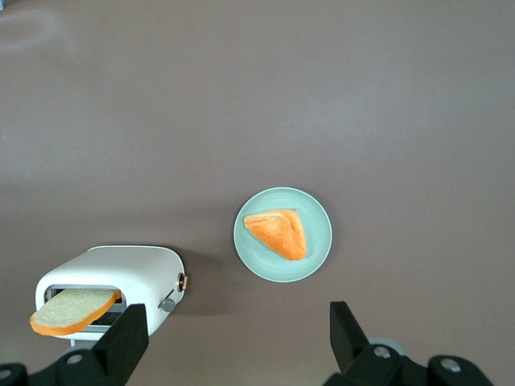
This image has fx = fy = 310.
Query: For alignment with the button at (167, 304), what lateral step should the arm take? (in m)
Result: Left by 0.153 meters
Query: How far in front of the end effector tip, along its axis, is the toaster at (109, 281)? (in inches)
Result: 13.7 inches
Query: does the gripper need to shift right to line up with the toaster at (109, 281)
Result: No
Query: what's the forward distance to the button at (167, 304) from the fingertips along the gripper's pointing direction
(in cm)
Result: 35.6 centimeters
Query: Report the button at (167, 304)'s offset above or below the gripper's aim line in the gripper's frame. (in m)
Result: Down by 0.184 meters
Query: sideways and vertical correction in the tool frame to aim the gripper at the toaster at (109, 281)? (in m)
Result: Left by 0.248 meters, then down by 0.141 meters
